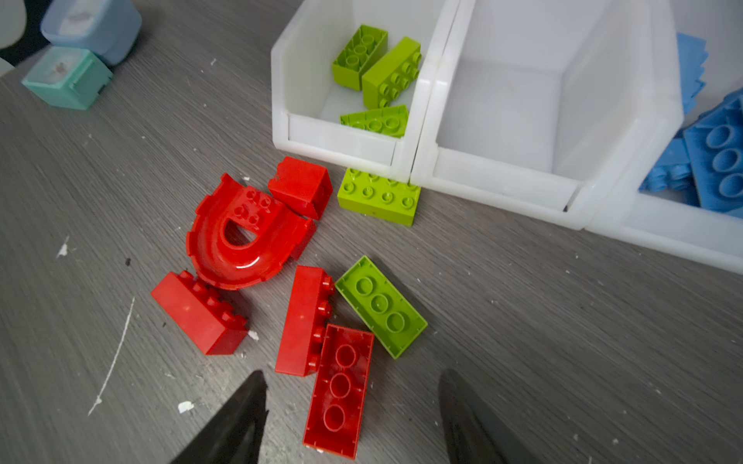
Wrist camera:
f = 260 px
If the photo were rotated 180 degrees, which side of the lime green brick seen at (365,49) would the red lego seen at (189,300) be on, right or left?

Right

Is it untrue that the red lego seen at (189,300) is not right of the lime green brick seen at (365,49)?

No

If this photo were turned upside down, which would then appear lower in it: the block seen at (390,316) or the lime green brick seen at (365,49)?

The lime green brick

